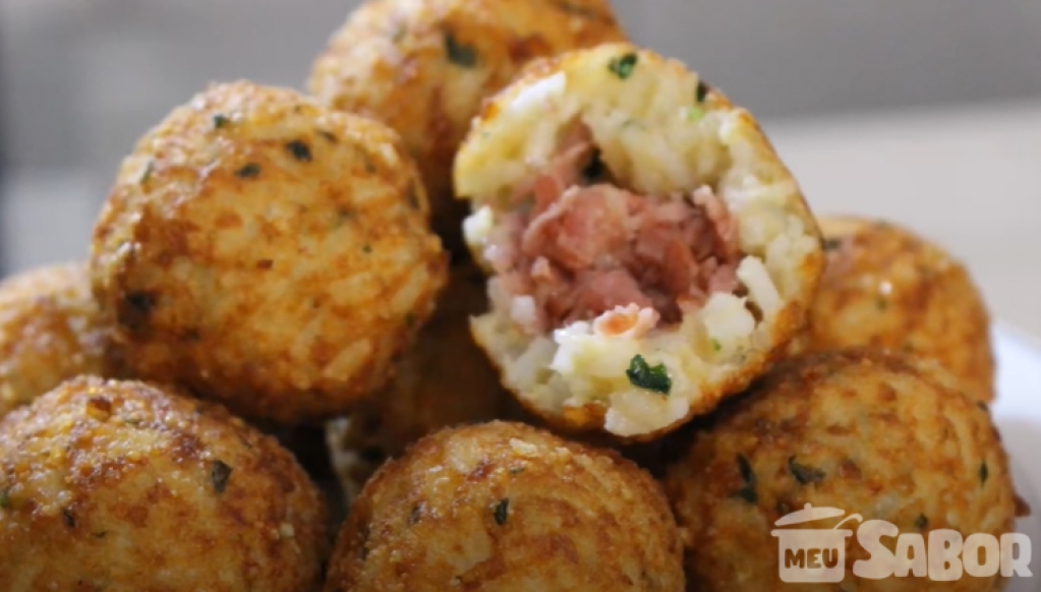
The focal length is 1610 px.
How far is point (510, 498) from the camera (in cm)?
17.7
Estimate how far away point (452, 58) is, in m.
0.224
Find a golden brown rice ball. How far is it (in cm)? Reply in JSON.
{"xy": [507, 519], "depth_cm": 17.5}
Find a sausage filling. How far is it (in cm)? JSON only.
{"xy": [608, 245], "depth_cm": 20.6}
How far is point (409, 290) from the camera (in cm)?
20.4
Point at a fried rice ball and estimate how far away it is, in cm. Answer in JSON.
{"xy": [633, 240], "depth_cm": 20.6}
